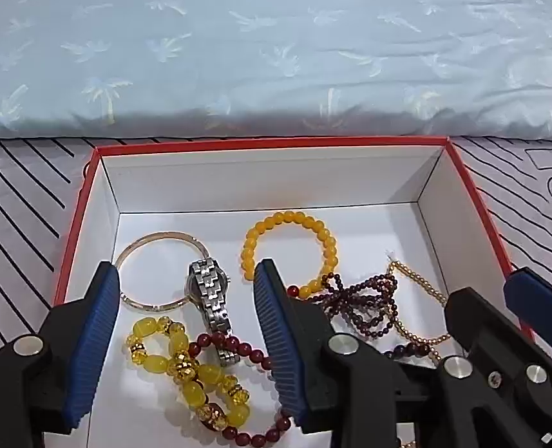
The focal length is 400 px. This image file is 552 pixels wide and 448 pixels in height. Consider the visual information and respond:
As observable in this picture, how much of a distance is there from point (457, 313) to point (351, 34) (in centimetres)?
33.1

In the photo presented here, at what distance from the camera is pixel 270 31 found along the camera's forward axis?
1.169ft

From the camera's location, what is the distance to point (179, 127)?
11.21 inches

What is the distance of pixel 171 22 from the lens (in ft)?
1.158

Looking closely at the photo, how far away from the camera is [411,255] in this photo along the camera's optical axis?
267mm

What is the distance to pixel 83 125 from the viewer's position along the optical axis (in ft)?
0.899

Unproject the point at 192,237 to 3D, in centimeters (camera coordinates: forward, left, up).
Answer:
(25.8, 5.4, -0.9)

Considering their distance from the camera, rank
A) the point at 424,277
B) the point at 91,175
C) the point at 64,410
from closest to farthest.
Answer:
the point at 64,410 < the point at 91,175 < the point at 424,277

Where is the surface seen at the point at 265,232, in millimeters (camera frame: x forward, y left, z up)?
(266, 7, -6)

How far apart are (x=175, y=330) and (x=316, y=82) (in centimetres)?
22.2

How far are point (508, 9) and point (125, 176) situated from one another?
0.659 metres

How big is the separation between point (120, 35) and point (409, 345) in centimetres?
36.3

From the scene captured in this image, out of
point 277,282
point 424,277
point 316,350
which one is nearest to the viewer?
point 316,350

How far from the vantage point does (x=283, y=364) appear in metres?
0.091

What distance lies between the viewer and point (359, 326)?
231 mm

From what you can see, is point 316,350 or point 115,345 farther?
point 115,345

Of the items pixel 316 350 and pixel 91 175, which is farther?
pixel 91 175

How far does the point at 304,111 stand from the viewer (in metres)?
0.295

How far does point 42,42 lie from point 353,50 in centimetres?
31.5

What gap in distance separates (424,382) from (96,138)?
0.947 feet

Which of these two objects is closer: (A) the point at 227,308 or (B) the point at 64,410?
(B) the point at 64,410

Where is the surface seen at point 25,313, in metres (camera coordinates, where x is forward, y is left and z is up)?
(0.208, 0.151, -0.062)

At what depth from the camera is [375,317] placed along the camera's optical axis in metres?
0.234
